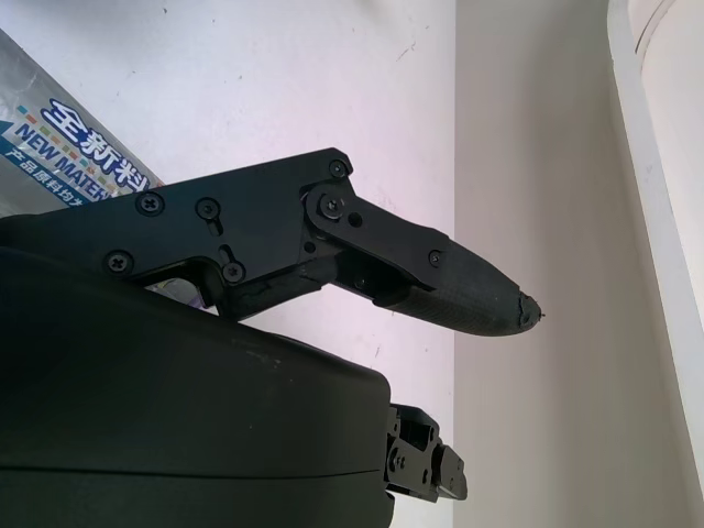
30 inches — is point (x=646, y=421) closer than that to the camera? Answer yes or no. -> Yes
In this image, which is closer: point (x=604, y=387) or point (x=299, y=454)? -> Point (x=299, y=454)
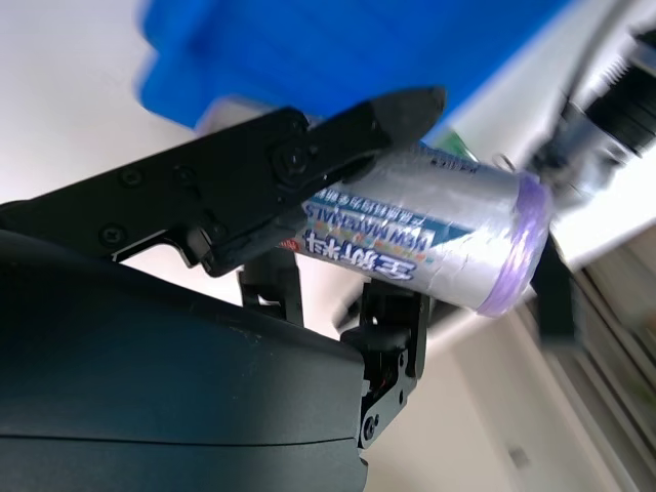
5 inches — is point (x=110, y=18) closer than that to the camera? Answer yes or no. -> No
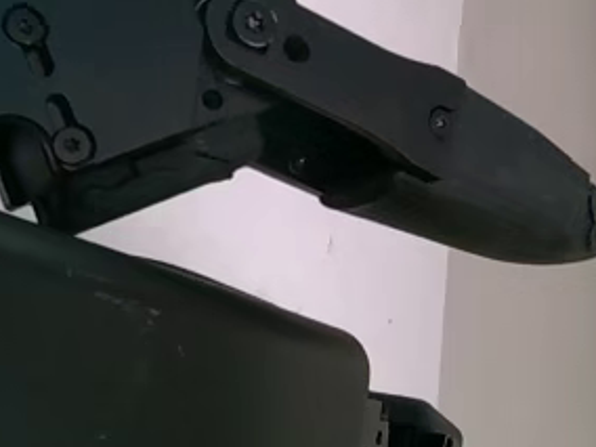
10 inches — is point (x=498, y=418) closer than that to the camera? Answer yes or no. -> No
